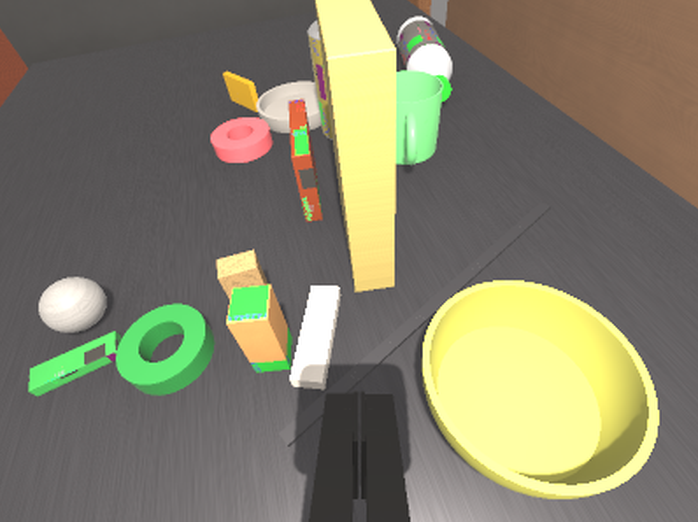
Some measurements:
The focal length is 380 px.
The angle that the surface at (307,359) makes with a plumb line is 90 degrees.
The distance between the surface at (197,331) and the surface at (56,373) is 4 in.
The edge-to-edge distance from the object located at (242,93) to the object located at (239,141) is 2 in.
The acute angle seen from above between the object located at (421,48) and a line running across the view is 88 degrees.
